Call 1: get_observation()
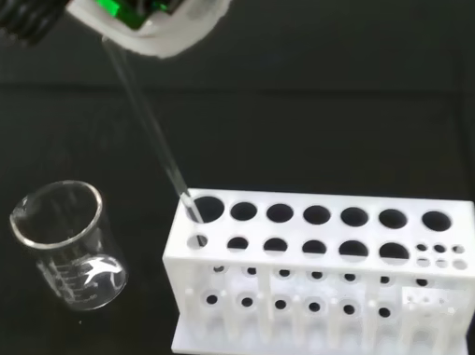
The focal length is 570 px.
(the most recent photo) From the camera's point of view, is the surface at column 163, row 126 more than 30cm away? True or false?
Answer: true
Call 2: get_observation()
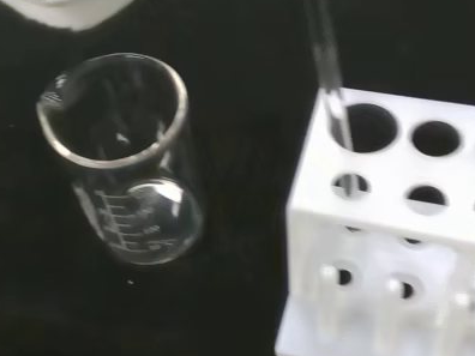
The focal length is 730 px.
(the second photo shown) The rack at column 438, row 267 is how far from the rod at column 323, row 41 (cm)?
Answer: 17.2
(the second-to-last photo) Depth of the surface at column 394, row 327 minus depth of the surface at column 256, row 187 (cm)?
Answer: -13.6
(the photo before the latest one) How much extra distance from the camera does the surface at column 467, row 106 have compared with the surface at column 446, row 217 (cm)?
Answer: 20.7
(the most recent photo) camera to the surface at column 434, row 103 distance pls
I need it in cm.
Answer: 33.0
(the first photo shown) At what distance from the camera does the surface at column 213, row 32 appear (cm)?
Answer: 78.4
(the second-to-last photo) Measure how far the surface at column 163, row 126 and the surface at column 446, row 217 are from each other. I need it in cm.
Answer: 34.7
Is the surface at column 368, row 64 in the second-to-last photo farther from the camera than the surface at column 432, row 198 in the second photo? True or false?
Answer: true
